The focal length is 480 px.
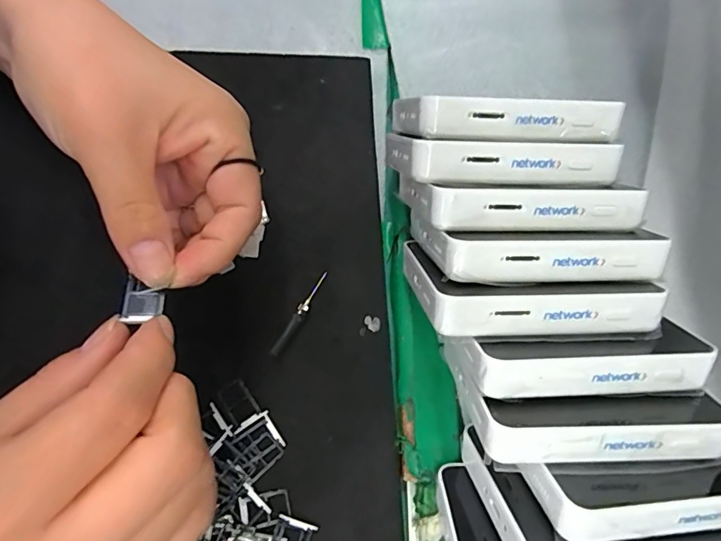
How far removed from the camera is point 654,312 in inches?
7.50

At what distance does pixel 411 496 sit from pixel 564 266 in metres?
0.14

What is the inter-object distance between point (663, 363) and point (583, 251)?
5.2 cm

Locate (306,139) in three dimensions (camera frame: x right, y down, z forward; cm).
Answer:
(-3.3, -7.8, 28.6)

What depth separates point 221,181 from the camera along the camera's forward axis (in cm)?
19.2

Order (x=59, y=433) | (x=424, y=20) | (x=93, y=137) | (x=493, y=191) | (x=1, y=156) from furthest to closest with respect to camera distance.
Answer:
(x=424, y=20), (x=1, y=156), (x=493, y=191), (x=93, y=137), (x=59, y=433)

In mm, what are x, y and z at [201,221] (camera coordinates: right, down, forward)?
(-71, -22, 212)

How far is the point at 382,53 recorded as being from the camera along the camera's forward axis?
1.063 feet

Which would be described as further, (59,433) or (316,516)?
(316,516)

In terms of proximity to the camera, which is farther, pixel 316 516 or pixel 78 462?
pixel 316 516

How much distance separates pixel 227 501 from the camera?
0.22m

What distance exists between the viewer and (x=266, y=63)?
0.29m

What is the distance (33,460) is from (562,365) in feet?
0.57

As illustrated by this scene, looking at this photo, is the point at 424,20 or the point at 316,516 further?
the point at 424,20

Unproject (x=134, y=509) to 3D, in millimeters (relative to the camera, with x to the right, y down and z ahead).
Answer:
(-65, 69, 135)

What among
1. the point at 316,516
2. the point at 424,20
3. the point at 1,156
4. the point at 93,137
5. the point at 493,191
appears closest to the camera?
the point at 93,137

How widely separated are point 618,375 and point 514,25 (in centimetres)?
24.7

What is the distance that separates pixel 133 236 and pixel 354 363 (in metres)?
0.13

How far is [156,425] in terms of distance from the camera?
14.3cm

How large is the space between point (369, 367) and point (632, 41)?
279mm

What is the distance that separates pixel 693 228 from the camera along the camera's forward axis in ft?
0.89

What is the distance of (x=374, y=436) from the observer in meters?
0.24

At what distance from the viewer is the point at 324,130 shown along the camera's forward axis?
11.41 inches
